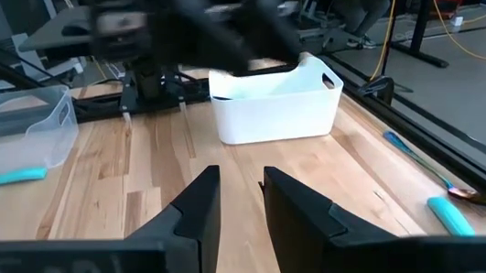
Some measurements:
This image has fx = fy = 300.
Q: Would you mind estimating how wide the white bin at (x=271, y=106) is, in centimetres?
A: 18.2cm
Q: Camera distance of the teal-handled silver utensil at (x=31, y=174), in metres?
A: 0.423m
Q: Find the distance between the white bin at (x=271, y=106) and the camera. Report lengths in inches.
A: 16.7in
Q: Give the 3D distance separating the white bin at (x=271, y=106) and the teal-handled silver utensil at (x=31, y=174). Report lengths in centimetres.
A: 35.8cm
